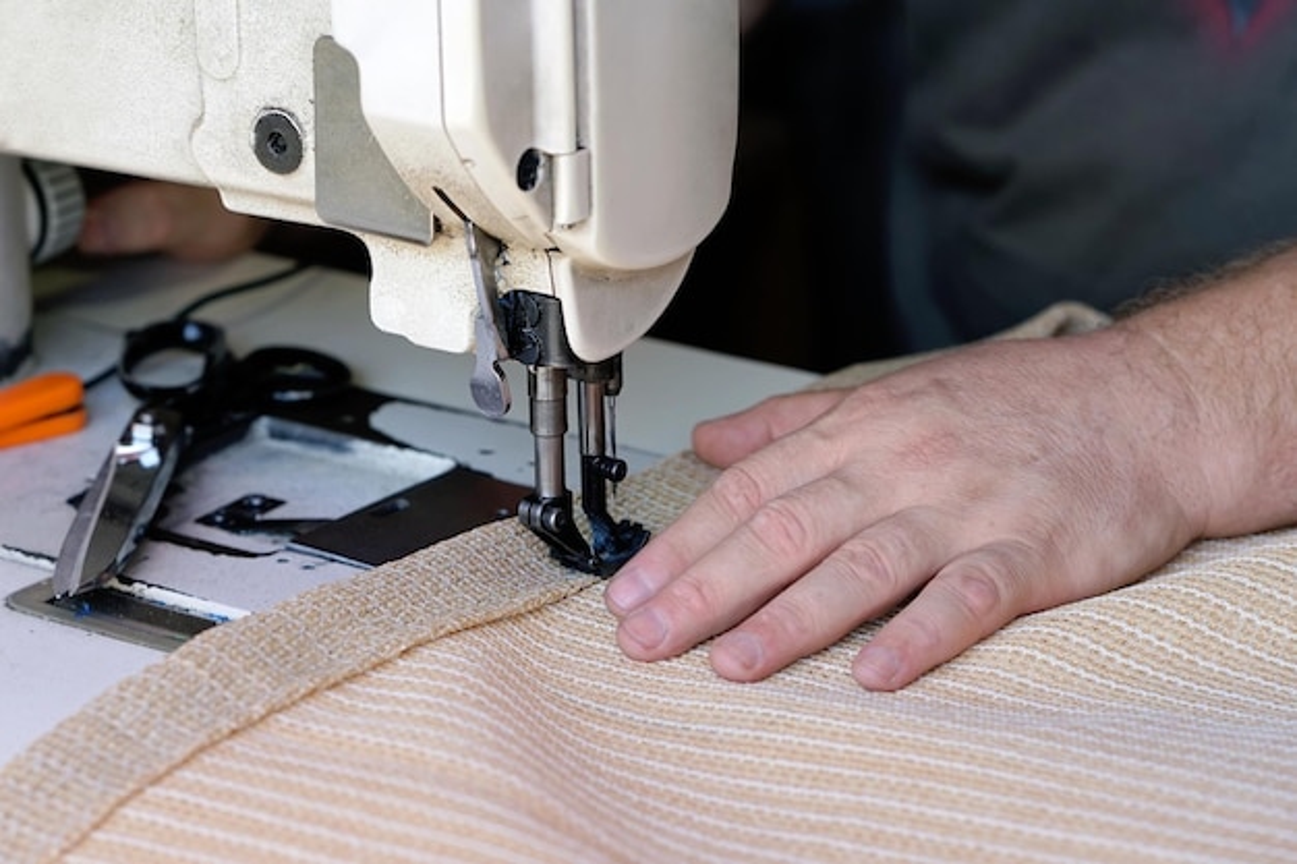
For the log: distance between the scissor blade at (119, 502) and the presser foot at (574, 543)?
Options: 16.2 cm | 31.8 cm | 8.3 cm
16.2 cm
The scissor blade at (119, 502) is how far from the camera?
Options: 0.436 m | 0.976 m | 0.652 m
0.976 m
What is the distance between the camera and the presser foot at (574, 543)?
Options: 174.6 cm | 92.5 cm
92.5 cm
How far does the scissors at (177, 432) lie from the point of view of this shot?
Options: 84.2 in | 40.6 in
40.6 in
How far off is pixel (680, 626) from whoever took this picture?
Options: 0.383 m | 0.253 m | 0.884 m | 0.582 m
0.884 m
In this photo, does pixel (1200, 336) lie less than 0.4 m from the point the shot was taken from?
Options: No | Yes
No
